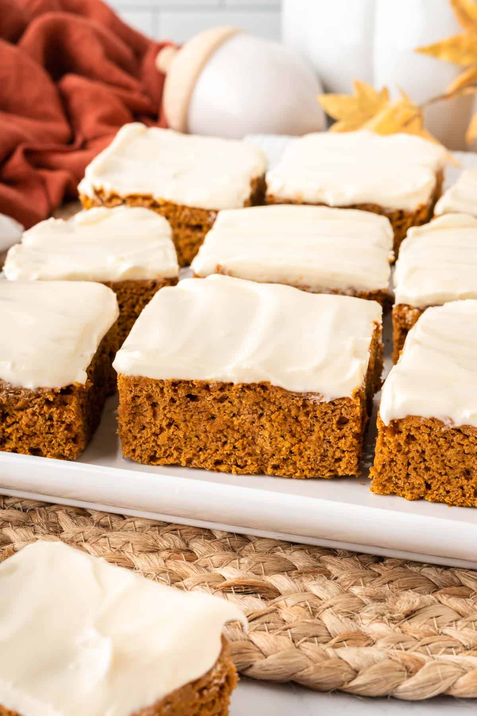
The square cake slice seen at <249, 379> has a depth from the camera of 34 cm.
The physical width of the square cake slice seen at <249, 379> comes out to 7 cm.
